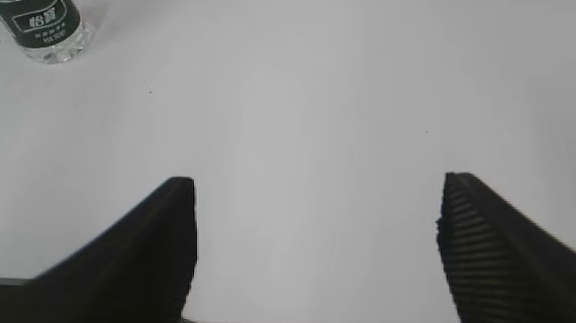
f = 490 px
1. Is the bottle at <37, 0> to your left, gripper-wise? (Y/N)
Y
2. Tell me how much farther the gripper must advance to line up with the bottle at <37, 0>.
Roughly 28.4 centimeters.
